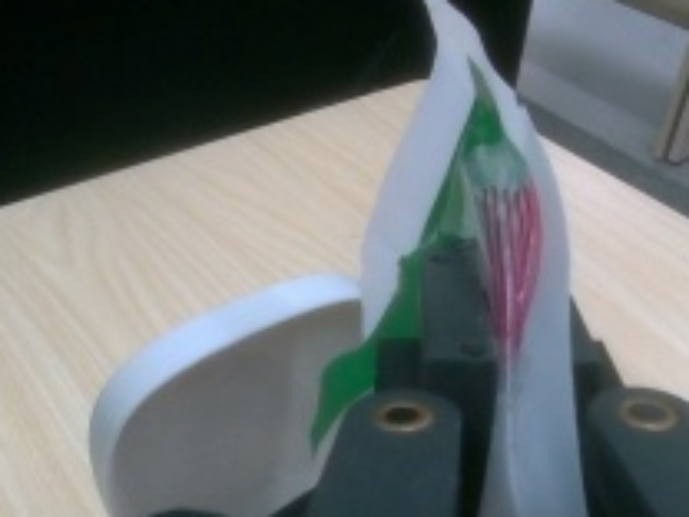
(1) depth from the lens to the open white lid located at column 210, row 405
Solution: approx. 5.8 inches
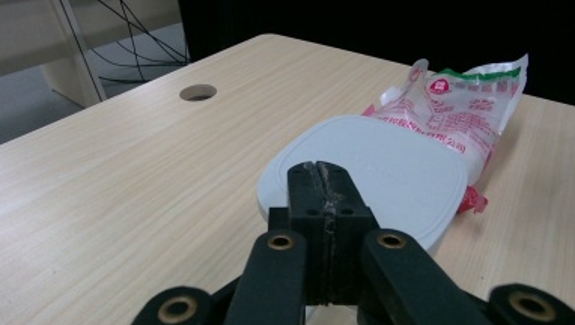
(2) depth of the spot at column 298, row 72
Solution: approx. 19.4 inches
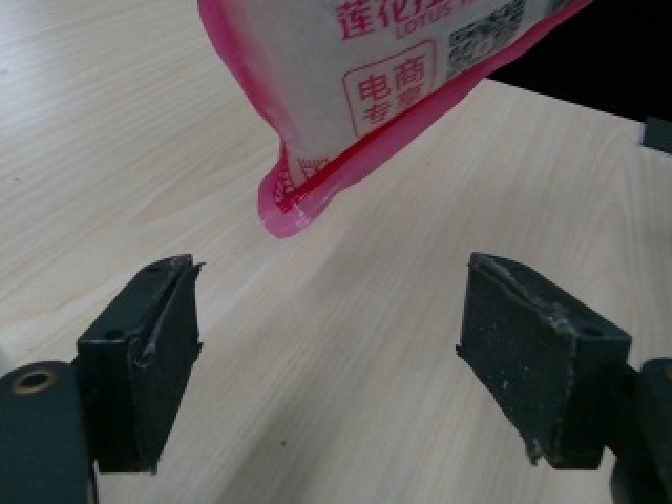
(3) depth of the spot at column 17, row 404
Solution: approx. 2.2 inches
